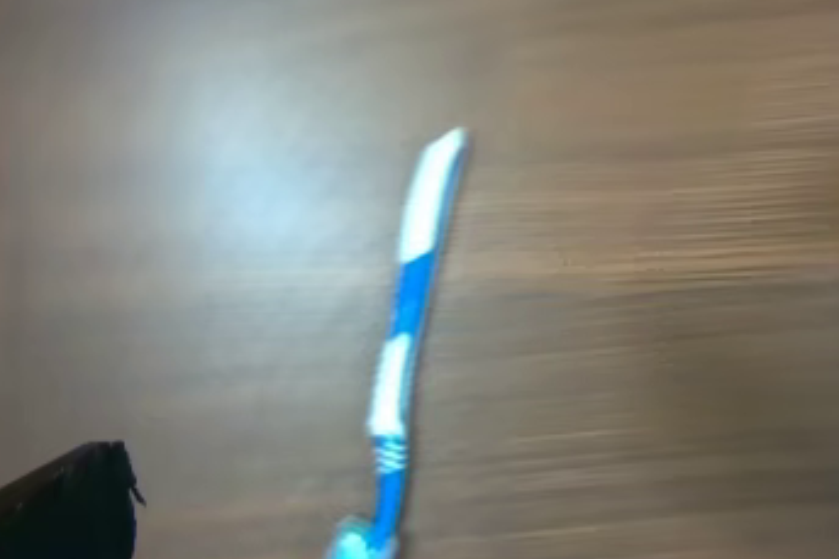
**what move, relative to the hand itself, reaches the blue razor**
Reaching the blue razor means the fingers travel 59 millimetres to the left, 180 millimetres down and 141 millimetres forward.

